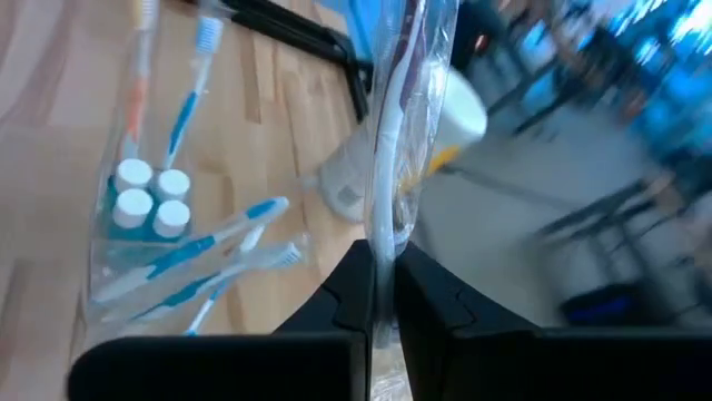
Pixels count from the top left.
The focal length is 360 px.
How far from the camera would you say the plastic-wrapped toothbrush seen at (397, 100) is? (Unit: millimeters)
101 millimeters
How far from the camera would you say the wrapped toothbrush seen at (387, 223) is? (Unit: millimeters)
97 millimeters
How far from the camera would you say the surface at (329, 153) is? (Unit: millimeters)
558 millimeters
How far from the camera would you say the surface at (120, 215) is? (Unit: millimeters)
254 millimeters
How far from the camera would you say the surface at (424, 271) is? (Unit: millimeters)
82 millimeters
